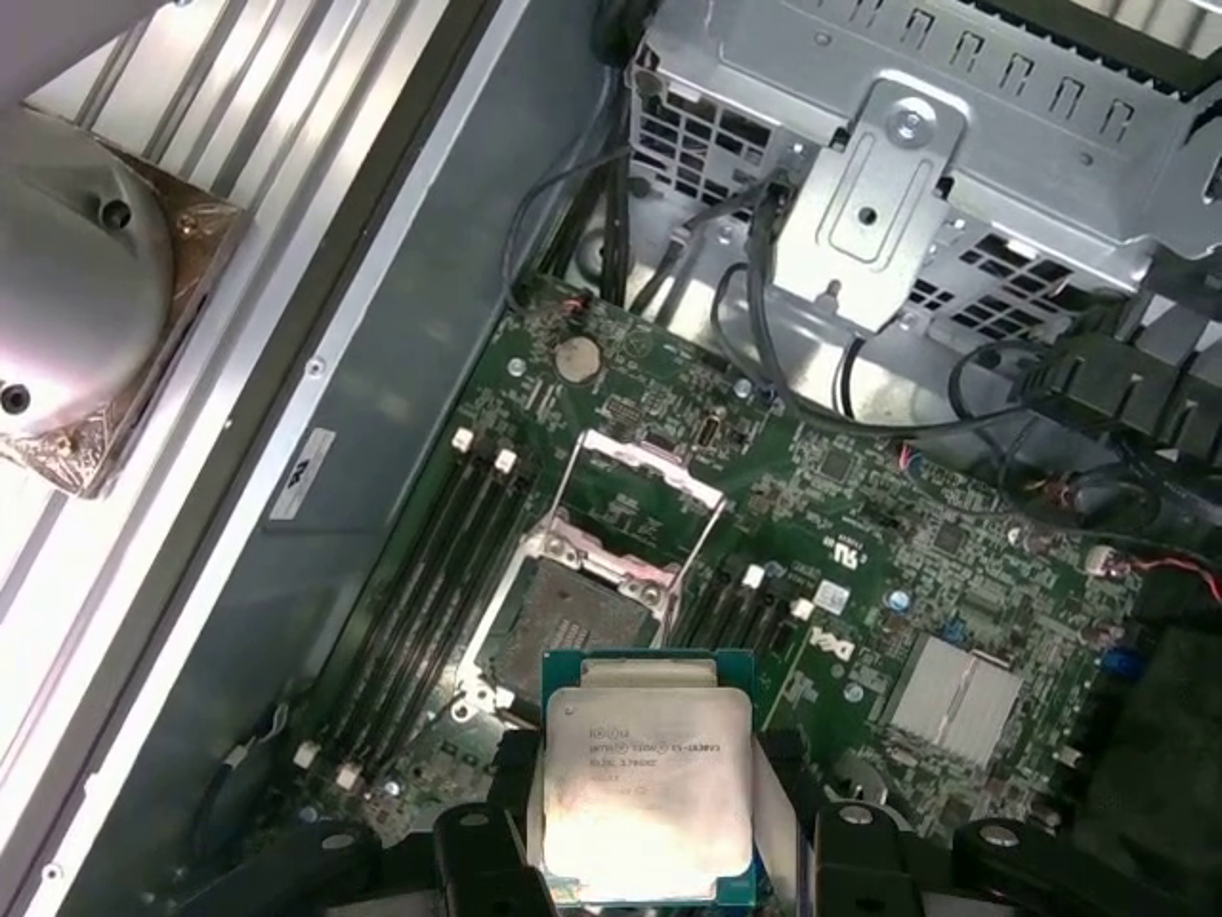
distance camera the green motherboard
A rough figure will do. 13 in
